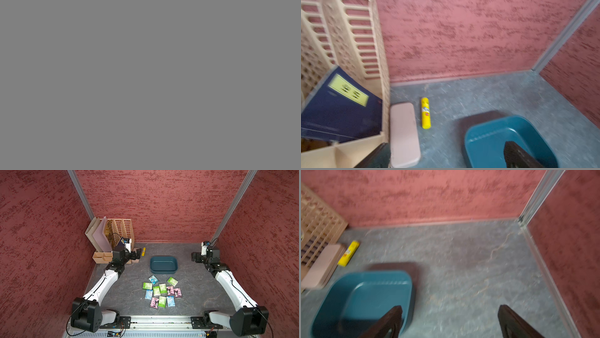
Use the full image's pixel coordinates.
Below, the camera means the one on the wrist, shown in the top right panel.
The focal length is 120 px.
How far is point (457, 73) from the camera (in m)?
0.591
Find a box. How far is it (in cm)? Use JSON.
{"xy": [491, 140], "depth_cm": 38.5}
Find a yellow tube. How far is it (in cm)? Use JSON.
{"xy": [425, 112], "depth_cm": 38.4}
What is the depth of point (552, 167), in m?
0.320
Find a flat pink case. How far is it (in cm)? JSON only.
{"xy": [404, 136], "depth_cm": 31.9}
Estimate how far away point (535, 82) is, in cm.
66.3
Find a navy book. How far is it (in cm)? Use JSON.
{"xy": [337, 106], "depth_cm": 24.7}
